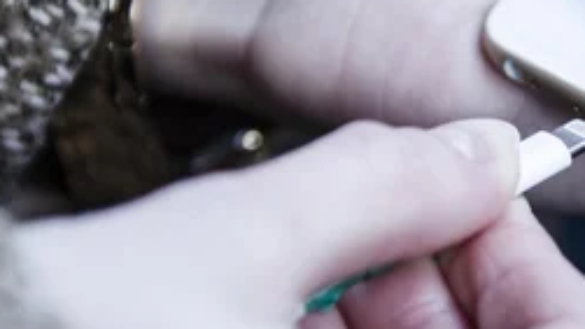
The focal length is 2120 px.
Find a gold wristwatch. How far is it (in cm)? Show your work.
Pixel: (143, 122)
Endpoints: (68, 89), (264, 159)
Apparent size = √((264 − 68)² + (159 − 89)²) = 208 px
Actual size ≈ 3.6 cm
Distance from the camera = focal length × actual size / apparent size = 2120 × 3.6 / 208 = 36.7 cm
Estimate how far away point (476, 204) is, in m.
0.266
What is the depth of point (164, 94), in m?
0.372
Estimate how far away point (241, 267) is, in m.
0.245
